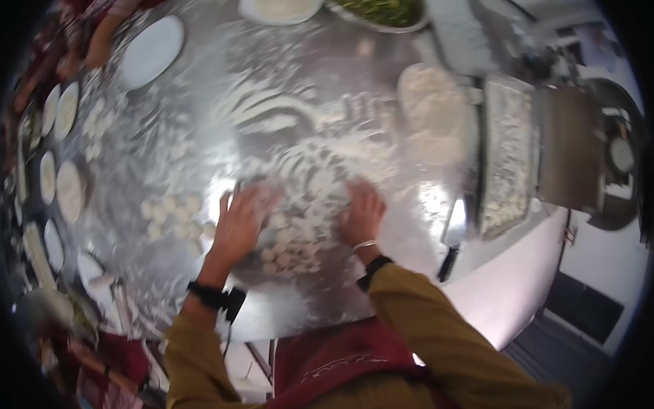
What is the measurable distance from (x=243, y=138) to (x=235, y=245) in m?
0.208

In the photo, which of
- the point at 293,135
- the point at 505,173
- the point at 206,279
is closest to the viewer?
the point at 206,279

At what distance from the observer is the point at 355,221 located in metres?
0.434

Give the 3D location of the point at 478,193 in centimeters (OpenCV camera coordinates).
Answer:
(44.6, -2.7, 52.8)

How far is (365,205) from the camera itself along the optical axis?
1.415ft

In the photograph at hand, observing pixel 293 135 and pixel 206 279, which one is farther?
pixel 293 135

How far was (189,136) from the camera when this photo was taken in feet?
1.228

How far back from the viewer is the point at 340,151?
1.424 feet

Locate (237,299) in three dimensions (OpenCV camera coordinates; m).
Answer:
(-0.159, 0.172, 0.339)

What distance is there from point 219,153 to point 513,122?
85.0 cm

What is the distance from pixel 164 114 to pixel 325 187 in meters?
0.401

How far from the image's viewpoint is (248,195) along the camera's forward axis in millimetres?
351

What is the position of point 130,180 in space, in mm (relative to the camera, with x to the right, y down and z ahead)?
(-472, -50, 360)

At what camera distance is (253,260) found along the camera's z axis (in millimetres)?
442

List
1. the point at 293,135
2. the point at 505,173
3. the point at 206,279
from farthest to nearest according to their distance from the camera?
1. the point at 505,173
2. the point at 293,135
3. the point at 206,279

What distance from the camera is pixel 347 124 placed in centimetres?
42.5

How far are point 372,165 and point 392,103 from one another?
15.1 centimetres

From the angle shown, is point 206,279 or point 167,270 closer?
point 206,279

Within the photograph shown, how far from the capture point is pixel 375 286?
340mm

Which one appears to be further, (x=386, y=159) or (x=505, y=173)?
(x=505, y=173)

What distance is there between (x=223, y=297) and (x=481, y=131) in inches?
29.53

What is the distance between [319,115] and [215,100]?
8.72 inches

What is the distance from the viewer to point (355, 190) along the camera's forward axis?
1.422ft
